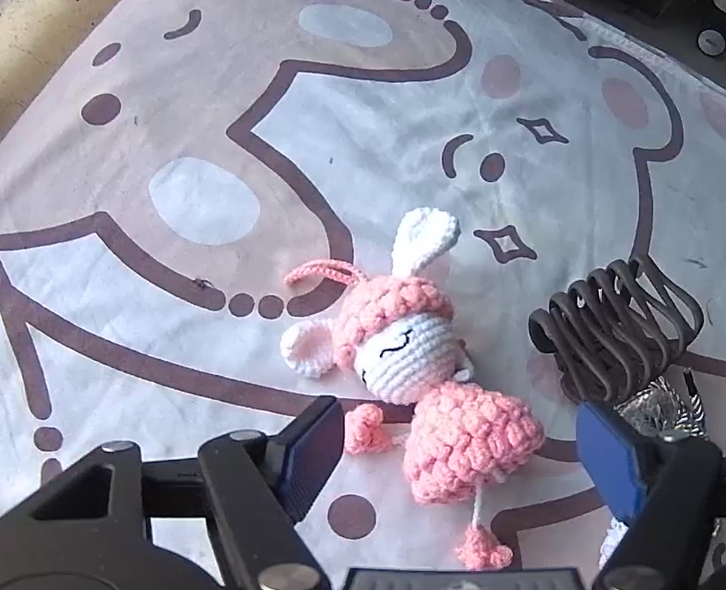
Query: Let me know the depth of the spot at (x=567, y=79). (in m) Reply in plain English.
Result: Along the camera's viewing axis, the spot at (x=567, y=79) is 0.395 meters out.
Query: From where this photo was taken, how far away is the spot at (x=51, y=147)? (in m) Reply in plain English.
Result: The distance between the lens and the spot at (x=51, y=147) is 0.298 meters.
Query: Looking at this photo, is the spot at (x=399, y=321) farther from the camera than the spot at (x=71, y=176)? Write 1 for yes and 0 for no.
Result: 0
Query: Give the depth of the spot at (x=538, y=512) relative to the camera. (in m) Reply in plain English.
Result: The estimated depth of the spot at (x=538, y=512) from the camera is 0.261 meters.
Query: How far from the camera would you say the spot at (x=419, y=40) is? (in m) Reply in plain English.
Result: The distance between the lens and the spot at (x=419, y=40) is 0.381 meters.
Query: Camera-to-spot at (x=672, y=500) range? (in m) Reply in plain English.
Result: In this image, the depth of the spot at (x=672, y=500) is roughly 0.073 meters.
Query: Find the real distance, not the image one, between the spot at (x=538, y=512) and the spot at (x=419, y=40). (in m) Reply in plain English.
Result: Straight-line distance, the spot at (x=538, y=512) to the spot at (x=419, y=40): 0.312 meters.
